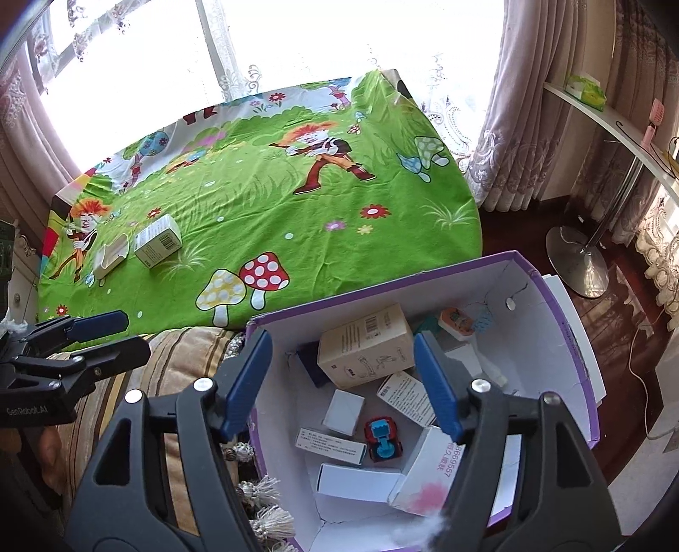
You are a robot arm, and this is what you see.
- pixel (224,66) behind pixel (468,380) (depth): 458mm
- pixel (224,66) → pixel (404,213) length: 698mm
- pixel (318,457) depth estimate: 240mm
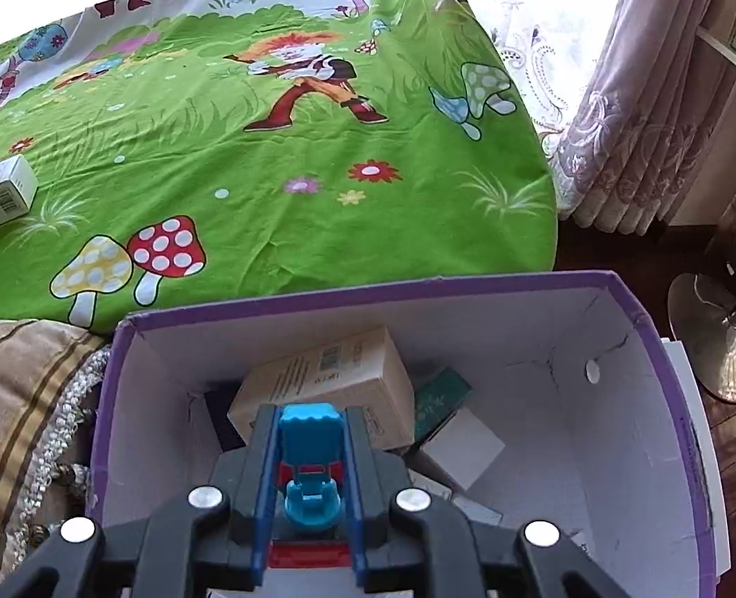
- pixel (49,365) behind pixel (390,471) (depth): 76mm
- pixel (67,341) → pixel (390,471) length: 198mm
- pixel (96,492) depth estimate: 153mm
